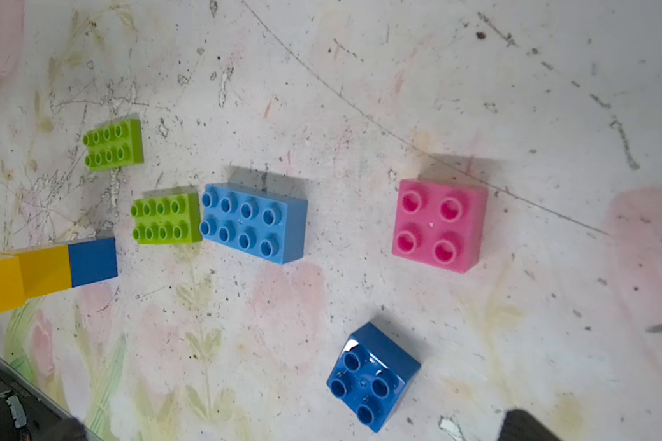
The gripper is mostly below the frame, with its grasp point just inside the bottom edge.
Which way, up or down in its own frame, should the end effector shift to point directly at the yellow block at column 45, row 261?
For pointing at the yellow block at column 45, row 261, the required vertical shift in the gripper's frame is down.
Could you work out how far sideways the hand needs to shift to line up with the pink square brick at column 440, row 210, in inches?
I need to move sideways to line up with the pink square brick at column 440, row 210, and the move is 2.3 in to the right.
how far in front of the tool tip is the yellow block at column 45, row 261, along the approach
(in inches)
The axial distance from the jaws to the yellow block at column 45, row 261 is 7.7 in.
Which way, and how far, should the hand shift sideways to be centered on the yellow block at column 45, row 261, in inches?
The off-center distance of the yellow block at column 45, row 261 from the gripper centerline is 7.0 in to the left.
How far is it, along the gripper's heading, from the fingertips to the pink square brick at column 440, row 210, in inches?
The along-axis distance from the fingertips to the pink square brick at column 440, row 210 works out to 3.4 in.
